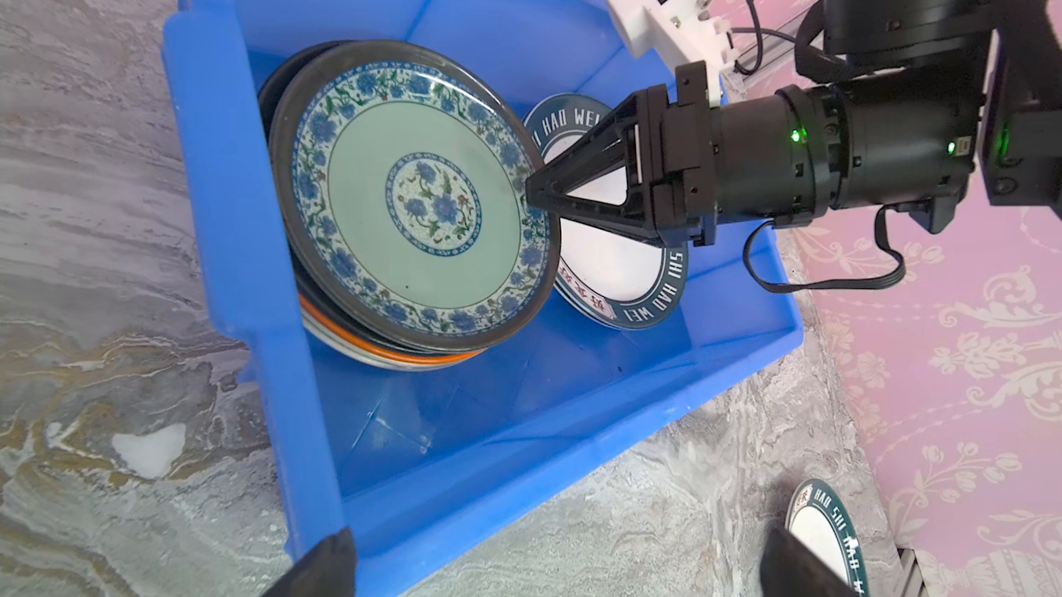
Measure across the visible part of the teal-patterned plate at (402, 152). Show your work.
True size ≈ 14.8 cm
Edges: (368, 42), (459, 351)
Apparent size = √((459 − 368)² + (351 − 42)²) = 322 px
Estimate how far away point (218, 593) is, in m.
0.176
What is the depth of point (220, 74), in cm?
13.3
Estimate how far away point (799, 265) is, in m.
0.665
